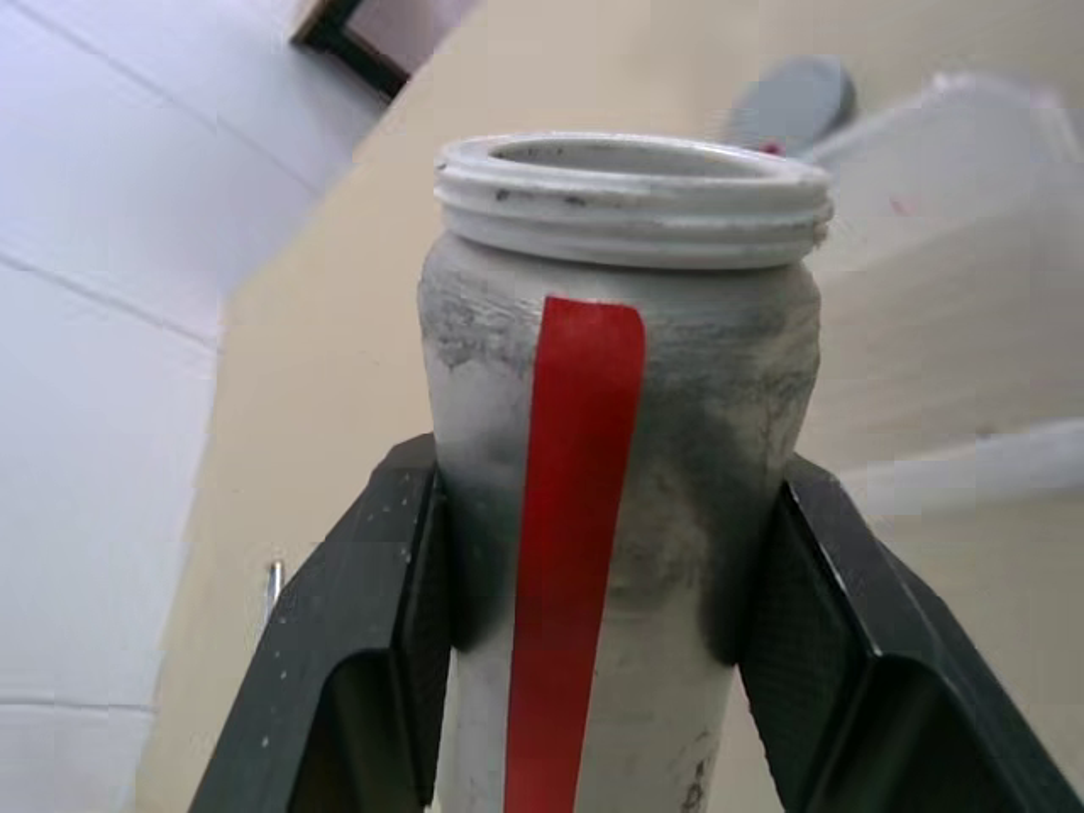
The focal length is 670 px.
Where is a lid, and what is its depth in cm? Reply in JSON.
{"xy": [649, 202], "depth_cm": 5.7}
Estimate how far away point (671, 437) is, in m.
0.061
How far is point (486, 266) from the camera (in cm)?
6.4
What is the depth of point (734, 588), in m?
0.075
